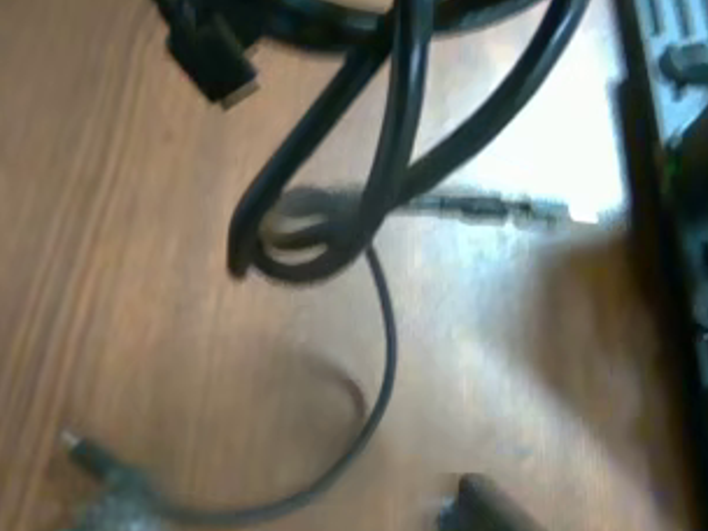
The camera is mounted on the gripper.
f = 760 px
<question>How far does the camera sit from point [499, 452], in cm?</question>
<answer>About 39.4 centimetres from the camera.</answer>
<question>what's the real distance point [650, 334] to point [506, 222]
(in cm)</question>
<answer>Straight line: 10.1 centimetres.</answer>
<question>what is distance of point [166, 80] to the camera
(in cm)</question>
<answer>47.2 centimetres, roughly.</answer>
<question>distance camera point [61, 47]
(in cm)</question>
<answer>47.4 centimetres from the camera.</answer>
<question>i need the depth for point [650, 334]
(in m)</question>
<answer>The depth is 0.433 metres.</answer>
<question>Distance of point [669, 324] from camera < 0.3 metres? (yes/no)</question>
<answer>No.</answer>
